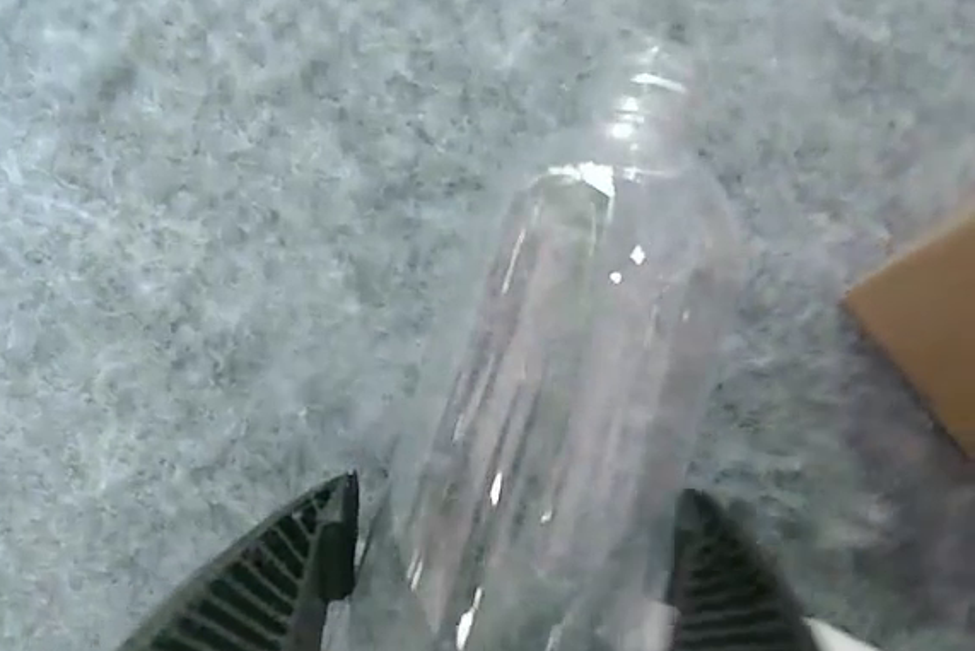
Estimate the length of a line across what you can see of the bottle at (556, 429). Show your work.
Real size ≈ 4.7 cm
Edge pixels: (421, 391), (685, 465)
Size in pixels = sqrt((685 - 421)^2 + (465 - 391)^2) = 274 px
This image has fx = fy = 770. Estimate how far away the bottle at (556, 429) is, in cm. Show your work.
Depth = focal length * real size / size in pixels = 770 * 4.7 / 274 = 13.2 cm
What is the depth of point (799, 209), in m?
0.145
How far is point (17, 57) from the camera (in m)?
0.158
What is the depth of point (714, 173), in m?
0.147
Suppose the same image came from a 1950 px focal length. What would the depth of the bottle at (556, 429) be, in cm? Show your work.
Depth = focal length * real size / size in pixels = 1950 * 4.7 / 274 = 33.4 cm
